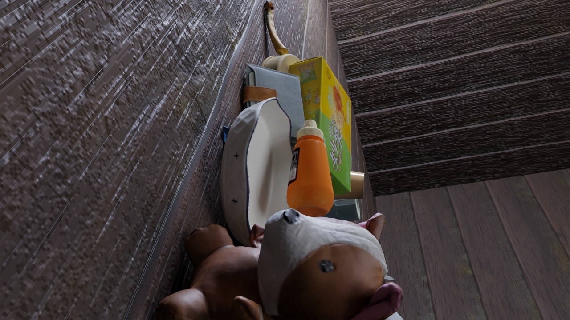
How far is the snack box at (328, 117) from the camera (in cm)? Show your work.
Endpoints: (306, 60), (350, 191)
Actual size ≈ 25.6 cm
Size in the image = √((350 − 306)² + (191 − 60)²) = 138 px
Focal length ≈ 410 px
Depth = focal length × actual size ÷ size in the image = 410 × 25.6 ÷ 138 = 76.1 cm
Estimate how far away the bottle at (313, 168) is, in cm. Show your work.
Endpoints: (315, 121), (301, 213)
Actual size ≈ 13.5 cm
Size in the image = √((315 − 301)² + (213 − 121)²) = 93 px
Depth = focal length × actual size ÷ size in the image = 410 × 13.5 ÷ 93 = 59.5 cm
